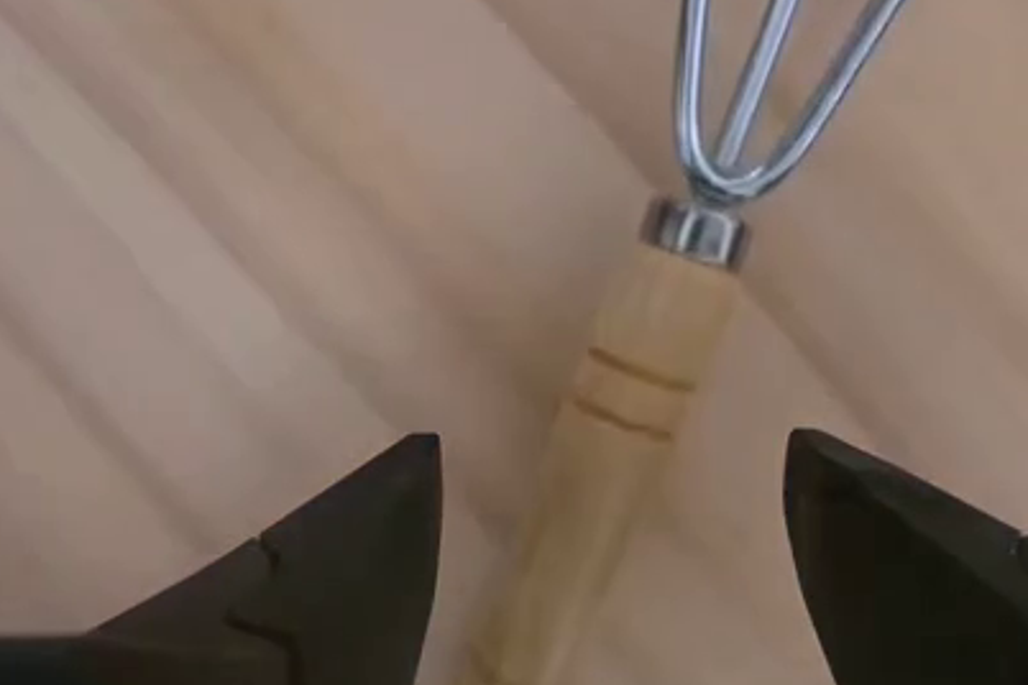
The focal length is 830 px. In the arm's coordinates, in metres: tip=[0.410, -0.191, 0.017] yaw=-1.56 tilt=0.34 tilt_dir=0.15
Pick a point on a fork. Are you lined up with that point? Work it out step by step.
Fork: pixel (627, 374)
Where the gripper would land: (617, 459)
Offset right in the image ≈ 0.001 m
Offset up in the image ≈ 0.012 m
Image right, in the arm's axes = (cos(yaw), sin(yaw)) = (cos(-1.56), sin(-1.56)) = (0.011, -1.000)
Image up, in the arm's axes = (-sin(yaw), cos(yaw)) = (1.000, 0.011)
Move = offset right · image right + offset up · image up = 0.001 · (0.011, -1.000) + 0.012 · (1.000, 0.011) = (0.012, -0.001) m
New position = tip + move = (0.410, -0.191) + (0.012, -0.001) = (0.422, -0.192) m
Distance to move = √(0.012² + (-0.001)²) = 0.012 m
Lined up (within 0.02 m)? 0.012 < 0.02, so yes
